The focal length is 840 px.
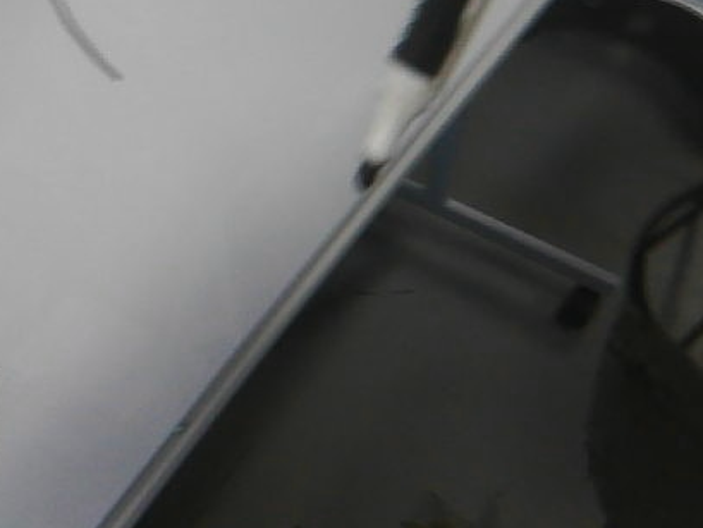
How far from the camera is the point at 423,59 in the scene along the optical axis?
0.198m

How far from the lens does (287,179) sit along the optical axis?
1.635 feet

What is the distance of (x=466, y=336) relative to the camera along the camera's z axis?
4.285 ft

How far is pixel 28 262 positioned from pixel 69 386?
66 mm

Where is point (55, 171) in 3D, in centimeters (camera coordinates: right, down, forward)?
(-14.1, -4.4, 39.1)

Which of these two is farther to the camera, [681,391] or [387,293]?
[387,293]

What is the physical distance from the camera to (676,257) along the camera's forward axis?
1.407 meters

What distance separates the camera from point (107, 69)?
0.403 metres

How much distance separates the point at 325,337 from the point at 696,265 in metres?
0.606

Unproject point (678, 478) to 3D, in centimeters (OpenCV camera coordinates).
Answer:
(3.2, 2.1, 8.8)

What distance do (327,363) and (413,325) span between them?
0.147 m

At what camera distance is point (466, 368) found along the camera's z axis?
1276 mm

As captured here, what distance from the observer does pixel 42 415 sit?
0.403 meters

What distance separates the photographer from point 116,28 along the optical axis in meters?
0.403

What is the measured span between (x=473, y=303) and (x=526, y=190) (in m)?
0.258

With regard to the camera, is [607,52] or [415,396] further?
[607,52]

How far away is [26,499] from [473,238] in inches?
42.37

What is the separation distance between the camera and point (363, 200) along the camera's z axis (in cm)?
54.8

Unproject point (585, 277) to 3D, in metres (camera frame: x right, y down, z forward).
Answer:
(0.356, 0.019, 1.327)

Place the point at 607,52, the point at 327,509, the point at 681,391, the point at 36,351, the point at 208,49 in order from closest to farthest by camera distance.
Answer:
the point at 681,391, the point at 36,351, the point at 208,49, the point at 327,509, the point at 607,52

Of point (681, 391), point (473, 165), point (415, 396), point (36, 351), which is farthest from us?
point (473, 165)

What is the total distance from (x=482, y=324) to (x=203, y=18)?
3.111 ft

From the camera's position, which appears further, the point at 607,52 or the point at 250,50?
the point at 607,52
